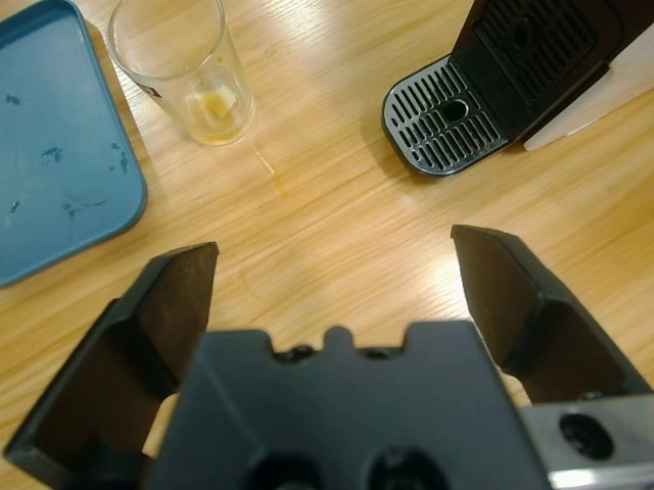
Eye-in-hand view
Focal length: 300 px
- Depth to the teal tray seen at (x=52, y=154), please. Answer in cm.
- roughly 24.9 cm
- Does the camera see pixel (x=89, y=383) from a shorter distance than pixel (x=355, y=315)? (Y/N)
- Y
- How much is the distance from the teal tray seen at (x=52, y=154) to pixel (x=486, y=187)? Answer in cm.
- roughly 36.2 cm
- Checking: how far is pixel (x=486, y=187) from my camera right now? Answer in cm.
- roughly 24.7 cm
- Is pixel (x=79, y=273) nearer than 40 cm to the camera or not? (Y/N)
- Y
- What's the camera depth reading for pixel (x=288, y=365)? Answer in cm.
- roughly 5.1 cm
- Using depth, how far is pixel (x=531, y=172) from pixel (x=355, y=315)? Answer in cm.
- roughly 18.6 cm
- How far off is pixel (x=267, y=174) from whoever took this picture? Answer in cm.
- roughly 24.9 cm
